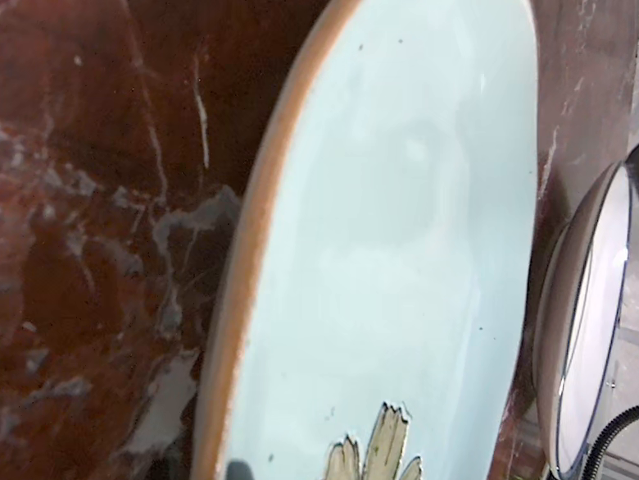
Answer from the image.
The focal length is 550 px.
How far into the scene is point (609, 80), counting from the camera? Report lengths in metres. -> 0.454 m
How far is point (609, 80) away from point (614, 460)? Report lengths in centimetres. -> 57.4 cm
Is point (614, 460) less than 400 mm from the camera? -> No
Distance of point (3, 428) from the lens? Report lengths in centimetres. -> 8.1 cm
